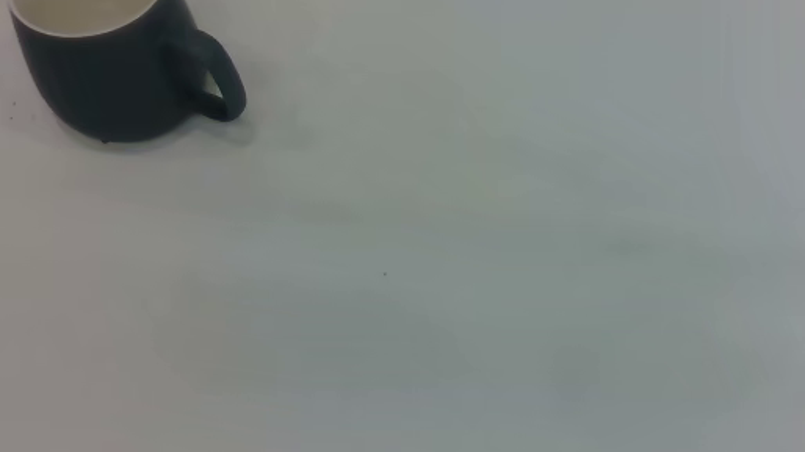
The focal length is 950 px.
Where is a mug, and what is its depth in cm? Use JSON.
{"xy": [119, 58], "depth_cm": 50.2}
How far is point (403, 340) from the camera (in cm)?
51.0
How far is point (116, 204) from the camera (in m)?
0.544
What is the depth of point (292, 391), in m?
0.493
